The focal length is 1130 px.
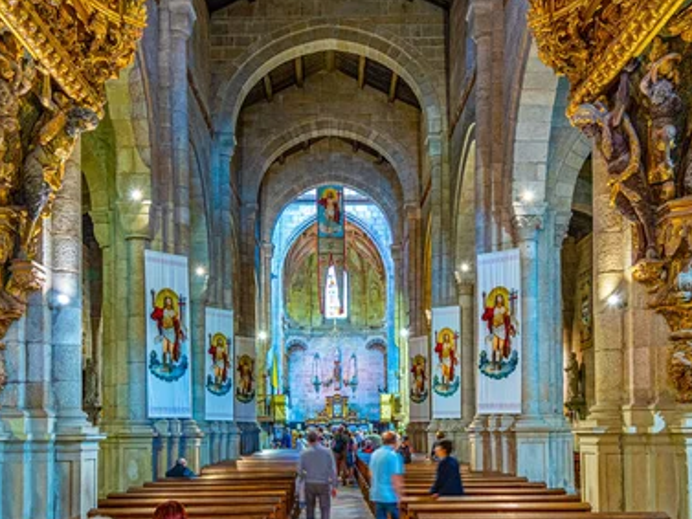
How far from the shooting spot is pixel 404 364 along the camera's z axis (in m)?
44.6

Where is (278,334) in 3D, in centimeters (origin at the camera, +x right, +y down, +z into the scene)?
(-304, 337, 5039)

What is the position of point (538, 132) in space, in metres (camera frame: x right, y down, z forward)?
(2.79, -1.83, 16.31)

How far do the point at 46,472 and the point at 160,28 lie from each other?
31.5ft

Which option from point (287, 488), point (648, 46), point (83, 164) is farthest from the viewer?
point (83, 164)

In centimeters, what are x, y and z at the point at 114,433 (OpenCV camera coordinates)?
(-331, 250, 1613)

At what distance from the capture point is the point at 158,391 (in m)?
14.6

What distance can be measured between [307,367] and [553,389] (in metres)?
44.0

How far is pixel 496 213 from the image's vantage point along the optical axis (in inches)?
693

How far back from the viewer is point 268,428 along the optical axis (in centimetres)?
4379

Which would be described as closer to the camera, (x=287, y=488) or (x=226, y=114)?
(x=287, y=488)

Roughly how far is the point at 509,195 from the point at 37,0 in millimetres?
11108

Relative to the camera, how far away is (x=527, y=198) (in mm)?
16703

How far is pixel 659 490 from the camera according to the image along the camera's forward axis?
28.6ft

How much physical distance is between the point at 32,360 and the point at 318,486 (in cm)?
511

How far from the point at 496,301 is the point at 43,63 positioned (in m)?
9.00

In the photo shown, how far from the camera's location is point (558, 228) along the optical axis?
19008mm

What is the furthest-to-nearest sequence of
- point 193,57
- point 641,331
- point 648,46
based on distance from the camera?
point 193,57 → point 641,331 → point 648,46

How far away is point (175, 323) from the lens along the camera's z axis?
14.3 metres

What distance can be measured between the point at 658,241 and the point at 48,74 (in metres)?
4.27

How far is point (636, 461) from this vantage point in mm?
8982

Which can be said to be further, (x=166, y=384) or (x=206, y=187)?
(x=206, y=187)

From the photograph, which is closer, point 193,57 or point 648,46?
point 648,46
